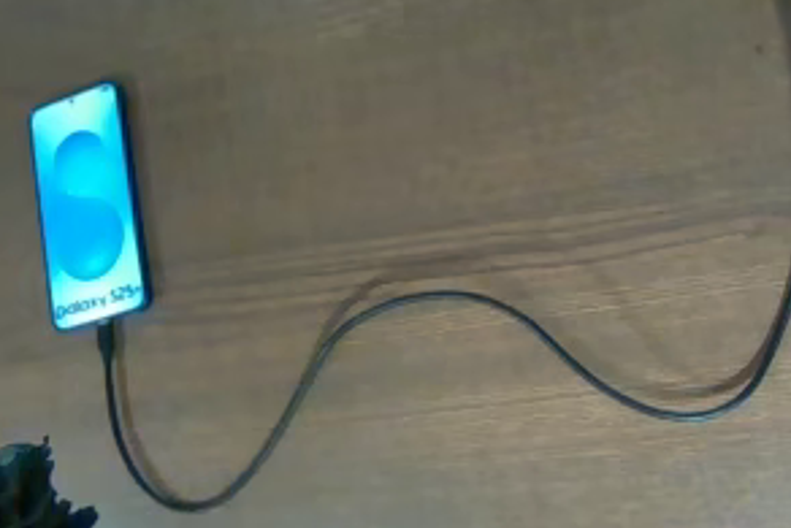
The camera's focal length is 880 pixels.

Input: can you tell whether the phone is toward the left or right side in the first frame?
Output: Left.
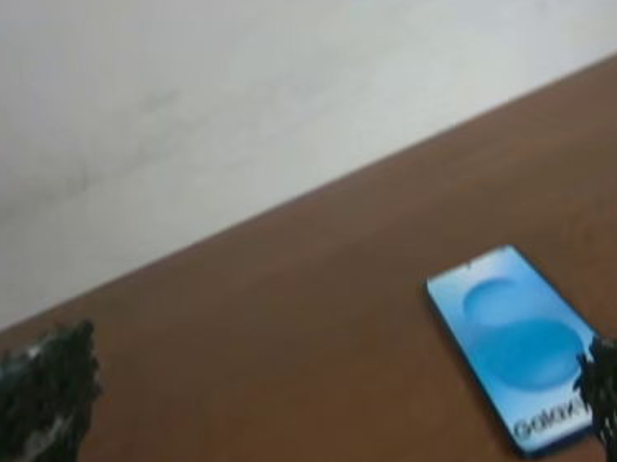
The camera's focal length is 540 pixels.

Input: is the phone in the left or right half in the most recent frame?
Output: Right.
